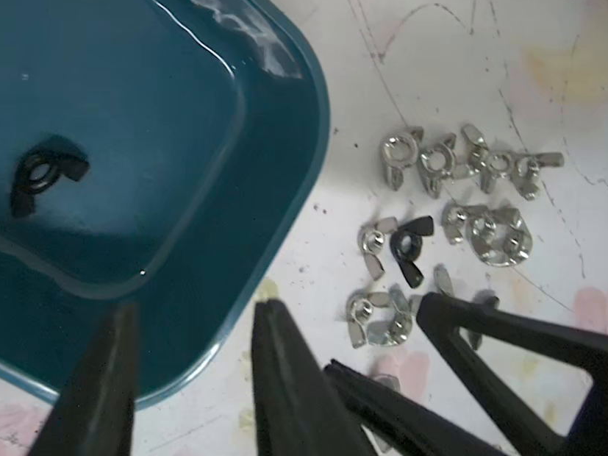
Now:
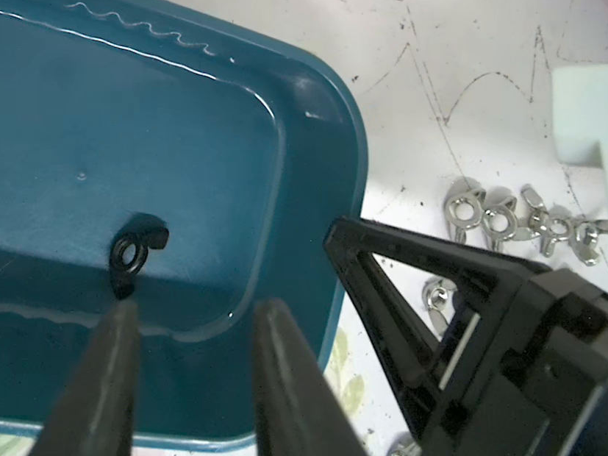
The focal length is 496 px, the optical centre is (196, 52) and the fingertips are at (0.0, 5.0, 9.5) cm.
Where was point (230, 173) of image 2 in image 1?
[170, 129]
